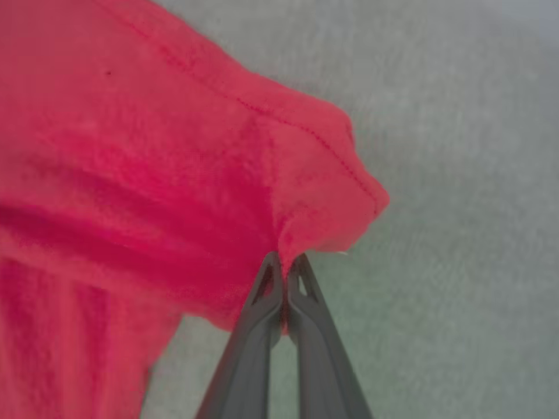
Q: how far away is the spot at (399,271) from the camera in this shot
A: 17.2 centimeters
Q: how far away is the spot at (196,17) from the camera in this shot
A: 16.0 centimeters
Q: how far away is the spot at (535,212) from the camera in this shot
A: 17.9 centimeters
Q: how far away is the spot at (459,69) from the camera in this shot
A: 17.4 centimeters
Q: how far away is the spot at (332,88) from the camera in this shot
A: 16.6 centimeters
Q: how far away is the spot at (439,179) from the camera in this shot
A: 17.2 centimeters
